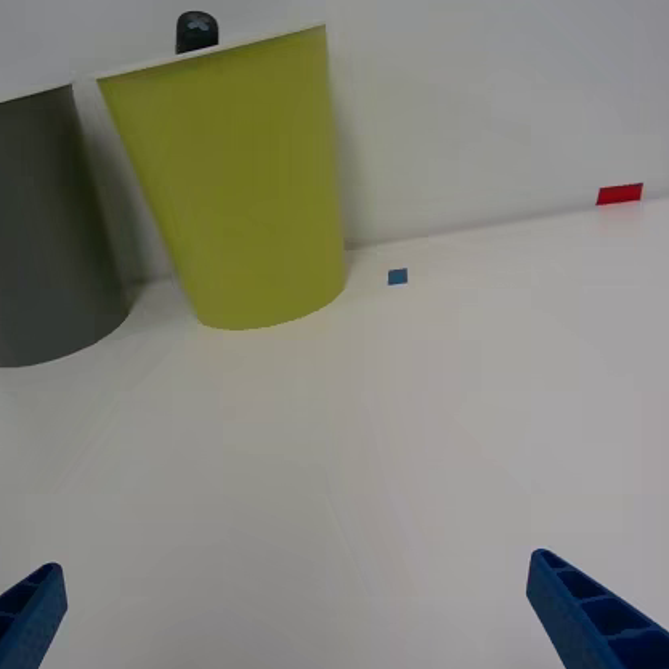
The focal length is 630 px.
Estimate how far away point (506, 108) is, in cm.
63.0
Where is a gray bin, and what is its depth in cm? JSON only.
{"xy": [15, 239], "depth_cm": 54.7}
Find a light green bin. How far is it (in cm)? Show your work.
Position in the image: (244, 185)
Endpoints: (210, 50), (267, 325)
Span in pixels = √((267 - 210)² + (325 - 50)²) = 281 px
Real span ≈ 23.0 cm
Depth = focal length × real span / span in pixels = 630 × 23.0 / 281 = 51.6 cm
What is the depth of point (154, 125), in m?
0.48
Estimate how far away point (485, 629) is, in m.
0.27
